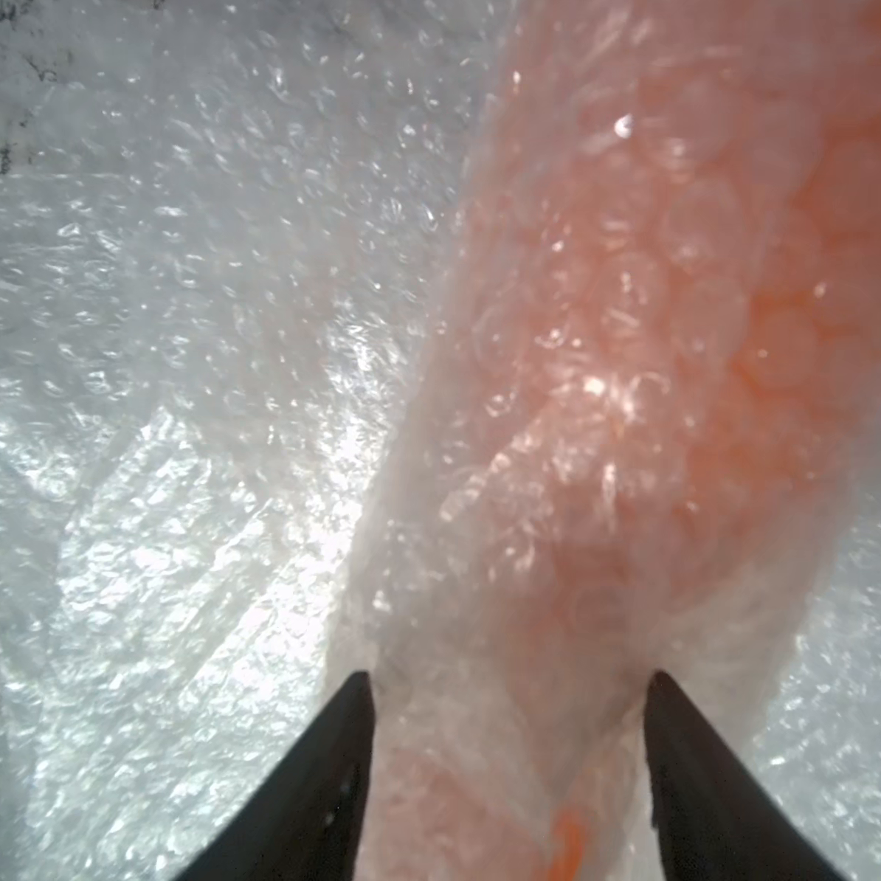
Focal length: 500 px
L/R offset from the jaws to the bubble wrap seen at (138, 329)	4.7 inches to the left
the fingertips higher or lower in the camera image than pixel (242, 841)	higher
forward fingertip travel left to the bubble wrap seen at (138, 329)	3.5 inches
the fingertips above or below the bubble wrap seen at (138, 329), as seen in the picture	below
